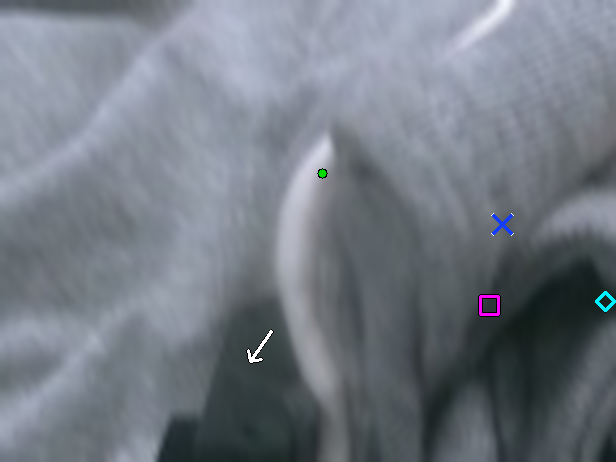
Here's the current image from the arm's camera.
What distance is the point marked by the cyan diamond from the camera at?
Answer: Roughly 3.2 inches.
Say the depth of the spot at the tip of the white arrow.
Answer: The camera is 3.4 inches from the spot at the tip of the white arrow.
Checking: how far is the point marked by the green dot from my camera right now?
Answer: 3.5 inches, roughly.
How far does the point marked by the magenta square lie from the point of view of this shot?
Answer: Around 3.3 inches.
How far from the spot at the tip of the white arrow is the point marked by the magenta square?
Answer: Close to 0.9 inches.
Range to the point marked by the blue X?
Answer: I'd say 3.0 inches.
